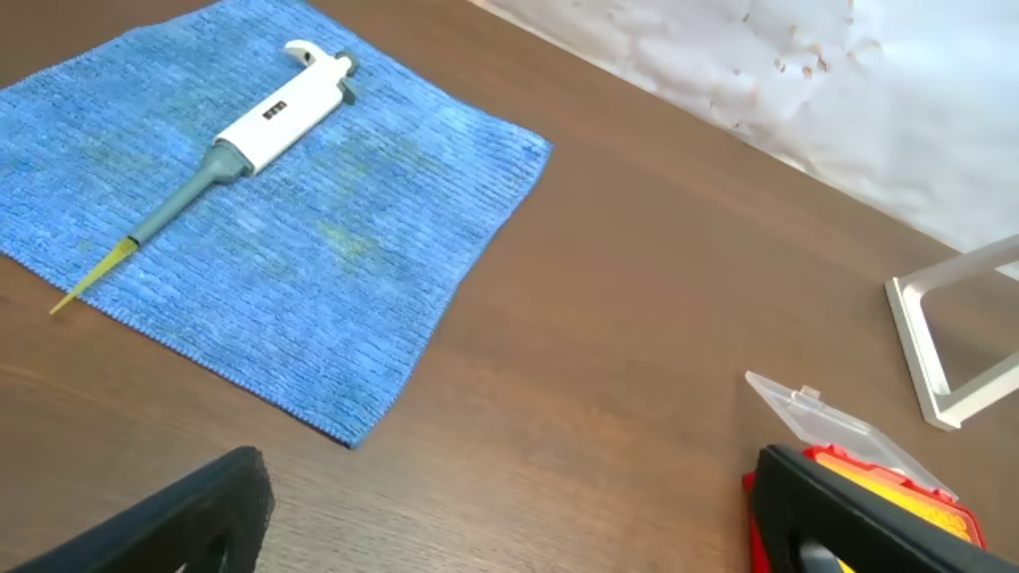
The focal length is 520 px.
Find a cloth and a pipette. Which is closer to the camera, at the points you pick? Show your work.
Cloth: pixel (292, 285), depth: about 30.4 cm
Pipette: pixel (260, 136), depth: about 33.7 cm
Comparison: 30.4 < 33.7
Closer: cloth
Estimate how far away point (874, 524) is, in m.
0.065
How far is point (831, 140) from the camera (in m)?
0.597
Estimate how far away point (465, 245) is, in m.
0.369
